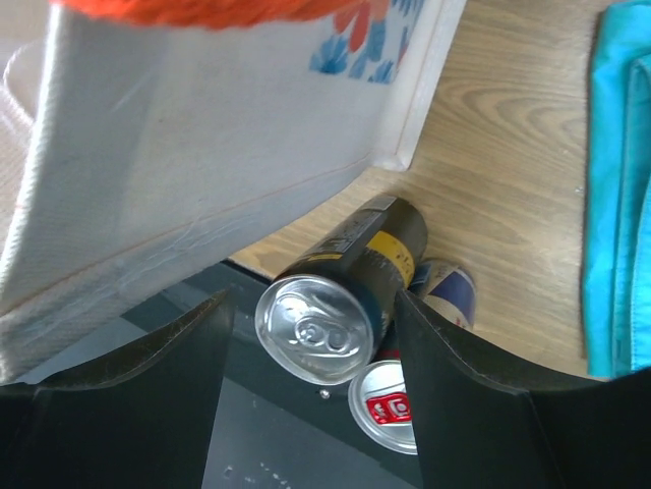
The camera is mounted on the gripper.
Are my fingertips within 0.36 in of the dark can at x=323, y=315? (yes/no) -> No.
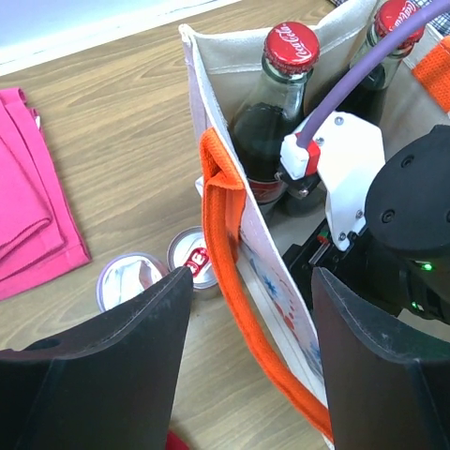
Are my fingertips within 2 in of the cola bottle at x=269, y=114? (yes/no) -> No.
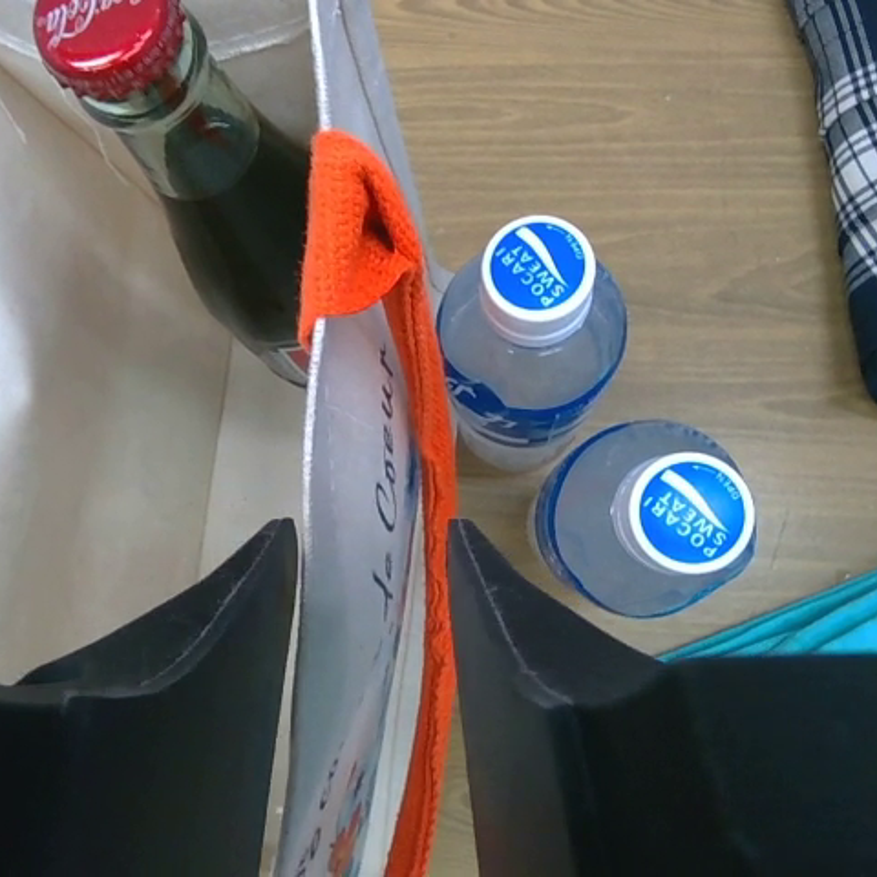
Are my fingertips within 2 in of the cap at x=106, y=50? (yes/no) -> No.
